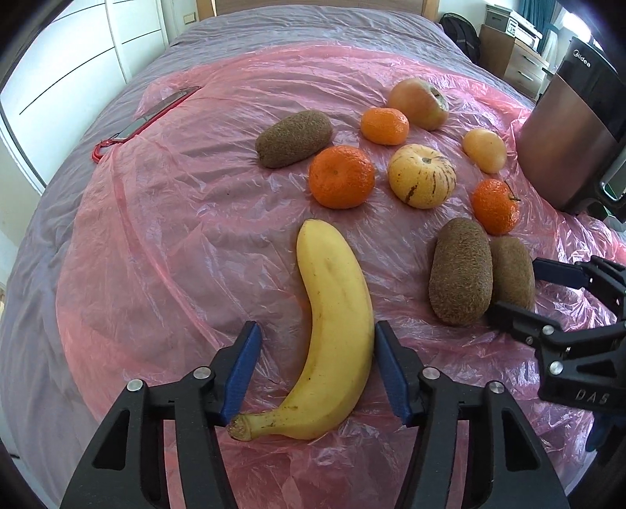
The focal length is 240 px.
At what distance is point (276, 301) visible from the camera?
0.123 m

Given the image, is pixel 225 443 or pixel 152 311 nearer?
pixel 225 443

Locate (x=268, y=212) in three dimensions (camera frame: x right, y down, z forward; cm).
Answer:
(-3.0, -3.4, 15.3)

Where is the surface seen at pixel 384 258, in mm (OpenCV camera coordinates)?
(43, -4, 143)

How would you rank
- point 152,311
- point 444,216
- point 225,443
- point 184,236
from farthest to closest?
point 444,216
point 184,236
point 152,311
point 225,443

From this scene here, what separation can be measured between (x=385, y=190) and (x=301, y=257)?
0.295 ft

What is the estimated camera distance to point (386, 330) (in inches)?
4.08

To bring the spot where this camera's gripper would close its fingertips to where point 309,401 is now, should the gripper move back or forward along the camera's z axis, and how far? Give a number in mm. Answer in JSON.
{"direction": "back", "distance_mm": 41}

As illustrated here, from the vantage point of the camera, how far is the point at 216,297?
4.81 inches

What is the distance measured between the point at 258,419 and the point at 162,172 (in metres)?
0.196

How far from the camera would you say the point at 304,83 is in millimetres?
223

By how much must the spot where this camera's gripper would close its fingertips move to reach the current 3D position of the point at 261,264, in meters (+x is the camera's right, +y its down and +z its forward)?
(-0.030, -0.035, 0.003)

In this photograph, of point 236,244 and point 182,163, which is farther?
point 182,163

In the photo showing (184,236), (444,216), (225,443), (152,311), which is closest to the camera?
(225,443)

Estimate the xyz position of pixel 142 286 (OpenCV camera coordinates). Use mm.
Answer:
(-106, 13, 121)

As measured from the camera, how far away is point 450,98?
9.42 inches

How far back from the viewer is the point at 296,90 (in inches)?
8.59

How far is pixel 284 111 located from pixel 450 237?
18.8cm

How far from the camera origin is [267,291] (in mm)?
126

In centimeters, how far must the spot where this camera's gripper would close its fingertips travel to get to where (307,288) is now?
2.5

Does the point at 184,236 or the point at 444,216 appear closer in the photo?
the point at 184,236

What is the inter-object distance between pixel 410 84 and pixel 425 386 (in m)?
0.271

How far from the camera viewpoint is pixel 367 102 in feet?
0.728

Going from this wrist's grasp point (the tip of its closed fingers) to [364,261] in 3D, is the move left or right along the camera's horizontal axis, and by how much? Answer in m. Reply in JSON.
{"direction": "right", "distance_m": 0.030}

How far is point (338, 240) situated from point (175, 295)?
98 millimetres

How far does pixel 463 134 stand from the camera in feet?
0.695

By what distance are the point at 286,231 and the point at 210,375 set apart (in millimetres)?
97
